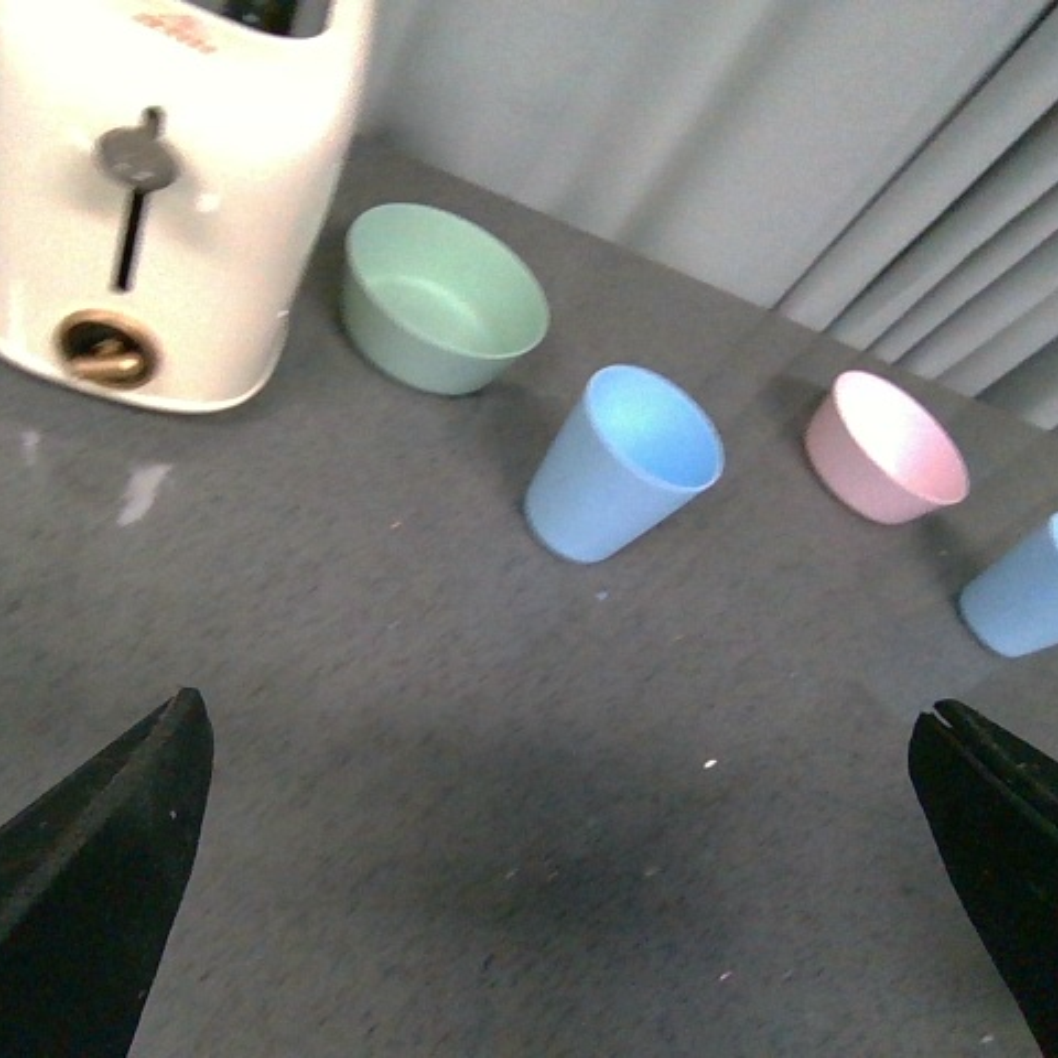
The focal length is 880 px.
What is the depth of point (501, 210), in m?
0.64
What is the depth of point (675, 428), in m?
0.45
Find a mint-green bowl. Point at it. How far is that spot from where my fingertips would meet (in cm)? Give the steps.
Where the fingertips would meet: at (552, 727), depth ≈ 10.2 cm
Mint-green bowl: at (444, 307), depth ≈ 52.4 cm
Forward = object depth - fingertip depth = 52.4 - 10.2 = 42.2 cm
Right of the fingertips ≈ -2.7 cm
Down from the fingertips ≈ -16.1 cm
Straight-line distance = sqrt(forward^2 + right^2 + down^2) = sqrt(42.2^2 + (-2.7)^2 + (-16.1)^2) = 45.2 cm
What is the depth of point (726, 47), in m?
0.57
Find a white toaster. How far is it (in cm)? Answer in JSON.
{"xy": [155, 142], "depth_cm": 26.5}
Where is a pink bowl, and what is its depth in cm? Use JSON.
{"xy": [913, 452], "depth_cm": 65.4}
